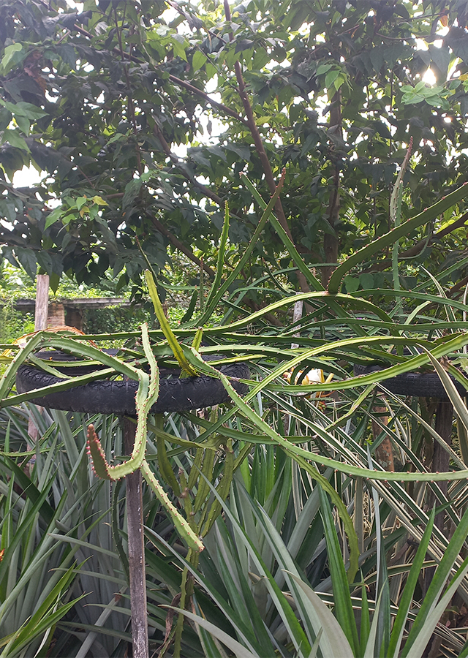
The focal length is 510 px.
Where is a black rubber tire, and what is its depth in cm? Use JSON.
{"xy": [128, 390], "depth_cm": 122.6}
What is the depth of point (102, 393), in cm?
122.0
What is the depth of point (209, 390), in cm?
129.0
